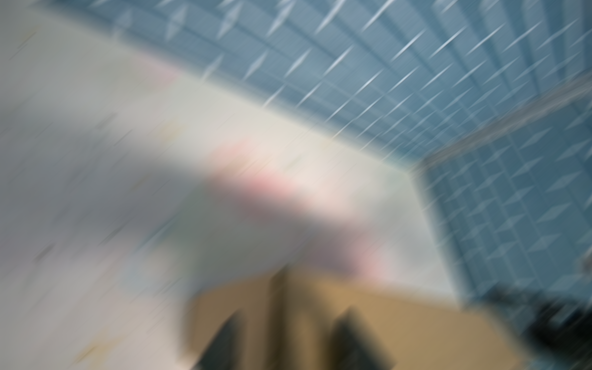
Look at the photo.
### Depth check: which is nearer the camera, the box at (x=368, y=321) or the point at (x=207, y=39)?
the box at (x=368, y=321)

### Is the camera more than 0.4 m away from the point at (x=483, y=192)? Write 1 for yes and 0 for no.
1

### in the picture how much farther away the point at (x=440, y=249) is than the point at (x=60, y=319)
about 0.50 m

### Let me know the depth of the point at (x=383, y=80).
about 0.47 m

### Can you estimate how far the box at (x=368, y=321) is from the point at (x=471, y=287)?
about 0.80 m

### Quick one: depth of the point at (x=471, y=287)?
about 0.67 m

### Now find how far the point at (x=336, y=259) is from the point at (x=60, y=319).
about 0.33 m

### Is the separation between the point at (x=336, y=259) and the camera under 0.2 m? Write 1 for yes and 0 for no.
0

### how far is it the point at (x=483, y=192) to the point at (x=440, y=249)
about 0.22 m

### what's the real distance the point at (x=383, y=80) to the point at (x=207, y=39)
about 0.35 m

